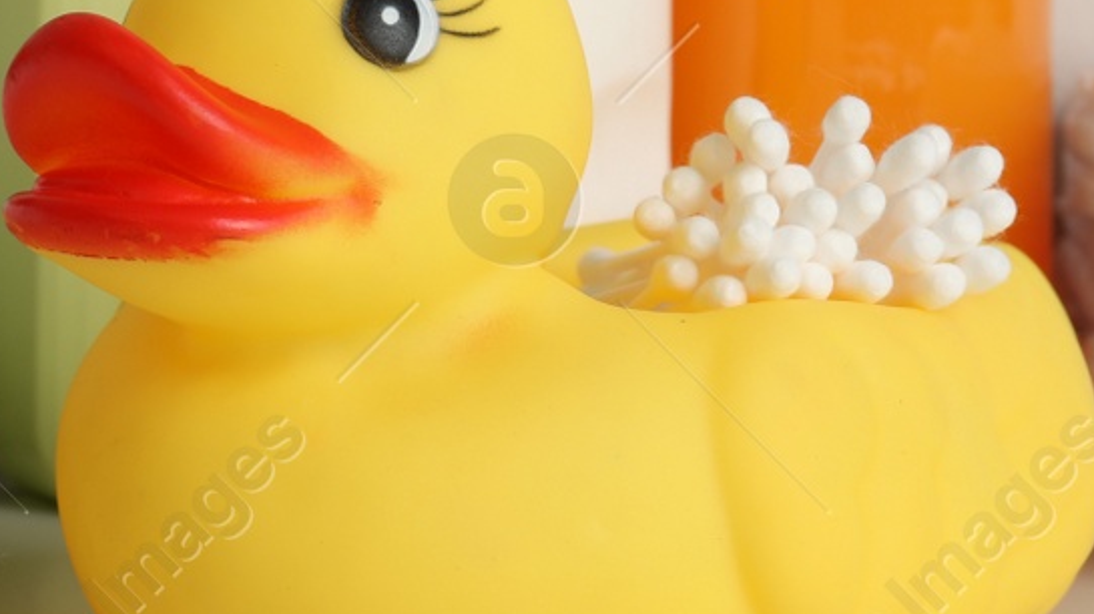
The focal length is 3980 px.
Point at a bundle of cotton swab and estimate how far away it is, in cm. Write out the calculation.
Position in the image: (815, 221)
Edge pixels: (585, 255), (1012, 201)
Size in the image = √((1012 − 585)² + (255 − 201)²) = 430 px
True size ≈ 5.8 cm
Distance from the camera = focal length × true size / size in the image = 3980 × 5.8 / 430 = 53.7 cm
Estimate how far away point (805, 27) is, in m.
0.617
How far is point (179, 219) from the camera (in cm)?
50.2
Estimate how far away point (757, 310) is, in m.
0.526
